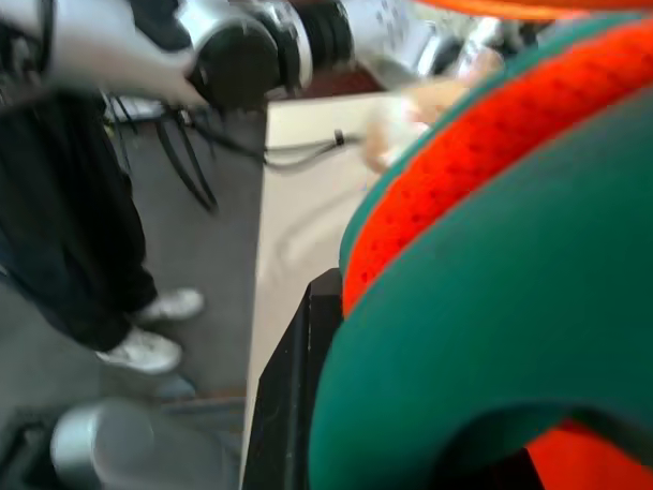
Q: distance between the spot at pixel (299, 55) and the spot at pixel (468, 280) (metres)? 0.30
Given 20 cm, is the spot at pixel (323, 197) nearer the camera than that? no
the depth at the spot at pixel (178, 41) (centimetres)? 25
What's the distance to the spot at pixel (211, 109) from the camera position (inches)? 11
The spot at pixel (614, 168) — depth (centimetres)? 4
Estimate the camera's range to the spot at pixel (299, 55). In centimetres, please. 30
